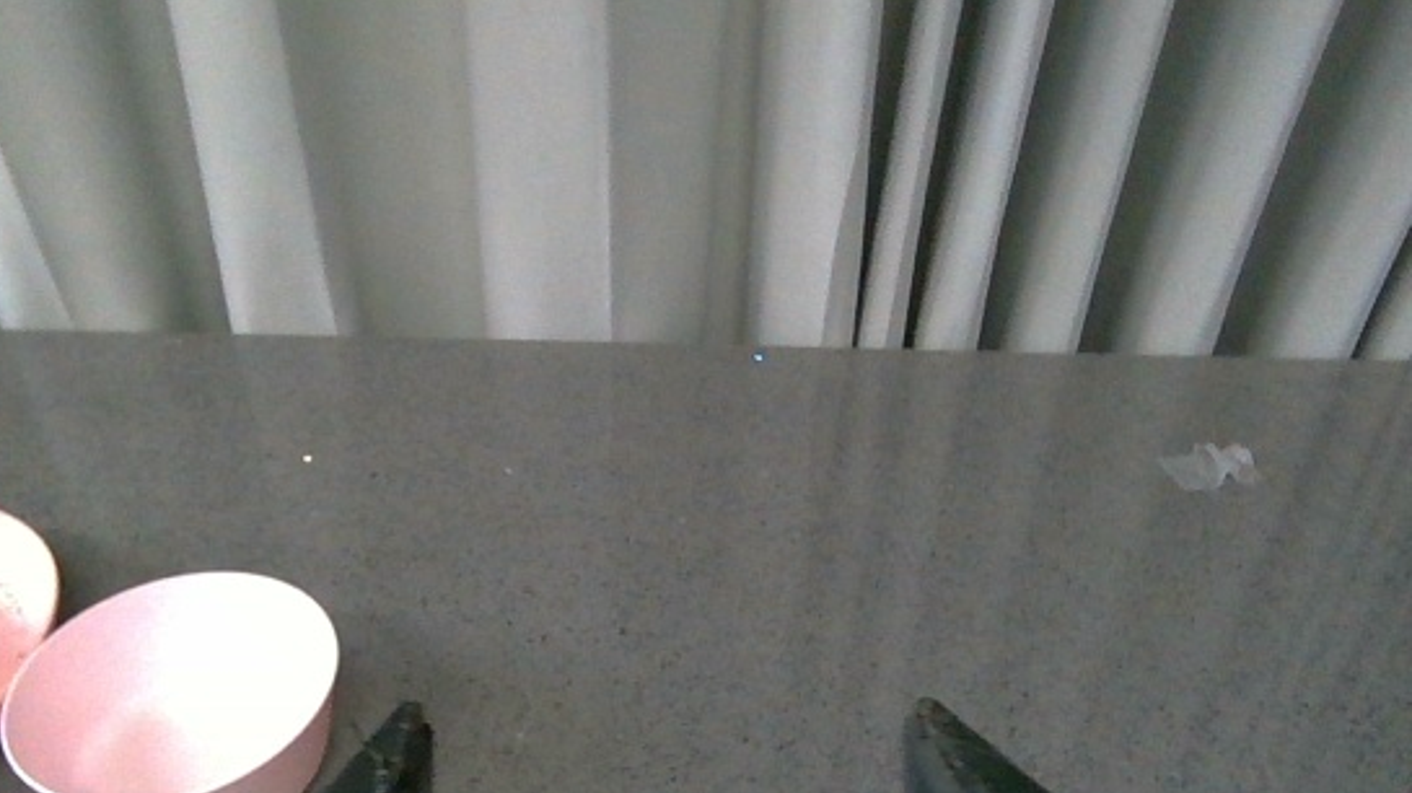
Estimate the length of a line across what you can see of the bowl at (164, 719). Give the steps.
Physical size: about 11.8 cm
Edges: (3, 715), (330, 715)
Apparent size = 330 - 3 = 327 px
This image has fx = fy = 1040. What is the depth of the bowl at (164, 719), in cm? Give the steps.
Distance = focal length * physical size / apparent size = 1040 * 11.8 / 327 = 37.5 cm
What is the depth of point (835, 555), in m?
0.511
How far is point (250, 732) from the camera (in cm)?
41.0
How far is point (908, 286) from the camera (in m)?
0.680
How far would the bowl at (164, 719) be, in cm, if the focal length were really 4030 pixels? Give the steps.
Distance = focal length * physical size / apparent size = 4030 * 11.8 / 327 = 145.4 cm
